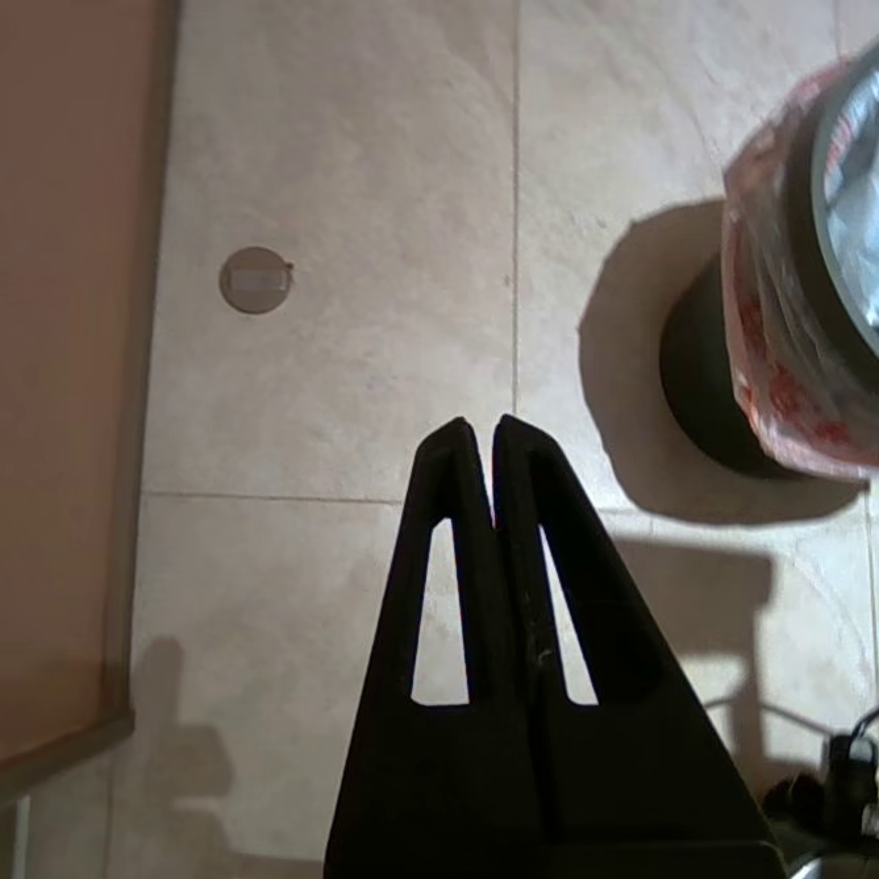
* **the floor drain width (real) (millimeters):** 60
